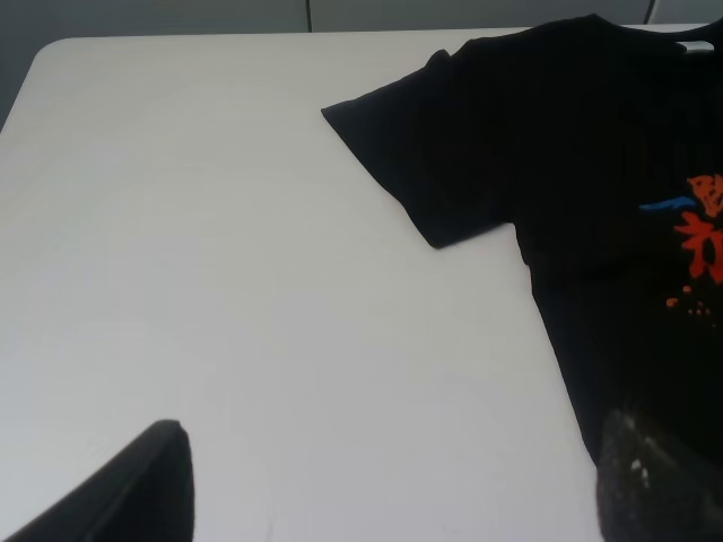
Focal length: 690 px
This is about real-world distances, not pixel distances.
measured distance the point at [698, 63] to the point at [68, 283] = 21.4 inches
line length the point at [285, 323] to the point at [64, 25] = 18.0 inches
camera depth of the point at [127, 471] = 3.4 inches
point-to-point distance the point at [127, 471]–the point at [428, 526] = 11.6 inches
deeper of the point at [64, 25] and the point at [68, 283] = the point at [64, 25]
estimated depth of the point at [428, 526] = 14.0 inches
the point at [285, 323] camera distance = 17.1 inches
